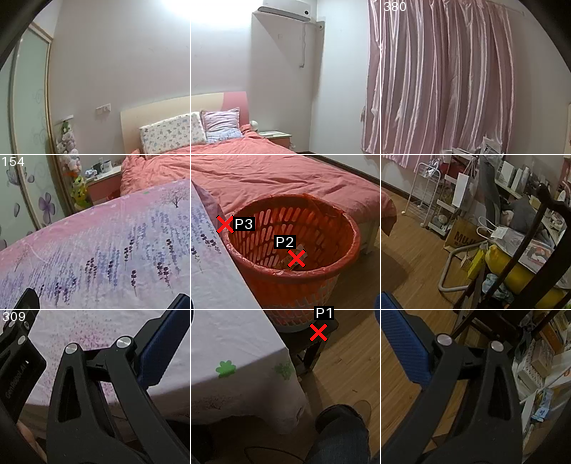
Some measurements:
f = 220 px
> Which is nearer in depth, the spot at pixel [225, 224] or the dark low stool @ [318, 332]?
spot at pixel [225, 224]
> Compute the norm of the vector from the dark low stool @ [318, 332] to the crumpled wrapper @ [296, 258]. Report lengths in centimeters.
20.6
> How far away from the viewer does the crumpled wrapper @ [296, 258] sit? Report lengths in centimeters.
58.3
